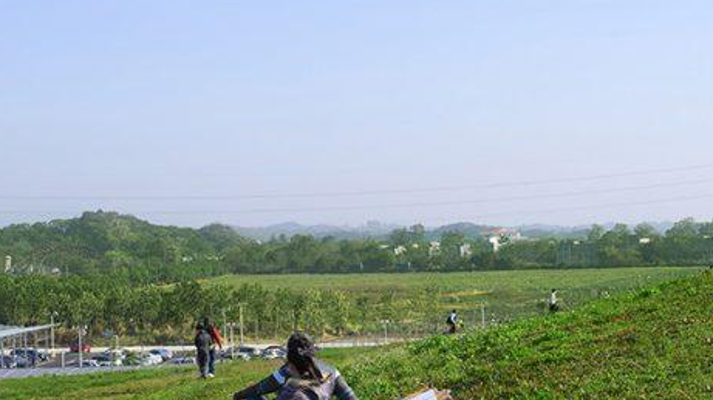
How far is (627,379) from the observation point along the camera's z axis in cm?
1119

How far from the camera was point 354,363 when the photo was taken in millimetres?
18987

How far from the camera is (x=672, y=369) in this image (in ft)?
37.0

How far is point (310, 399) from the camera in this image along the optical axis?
1086cm

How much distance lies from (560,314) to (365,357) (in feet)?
13.0

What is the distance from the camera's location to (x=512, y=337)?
16563 mm

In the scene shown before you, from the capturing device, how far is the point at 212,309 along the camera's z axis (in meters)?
80.0

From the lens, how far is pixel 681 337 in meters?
13.1

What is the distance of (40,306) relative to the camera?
262ft

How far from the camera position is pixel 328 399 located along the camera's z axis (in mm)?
11286

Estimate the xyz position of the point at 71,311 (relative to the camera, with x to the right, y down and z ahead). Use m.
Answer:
(-21.29, 8.31, 79.73)

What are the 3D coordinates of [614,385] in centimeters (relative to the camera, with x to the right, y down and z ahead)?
(262, 188, 1097)

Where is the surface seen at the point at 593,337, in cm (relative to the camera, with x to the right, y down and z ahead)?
(319, 185, 1453)

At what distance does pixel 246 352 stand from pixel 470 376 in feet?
140
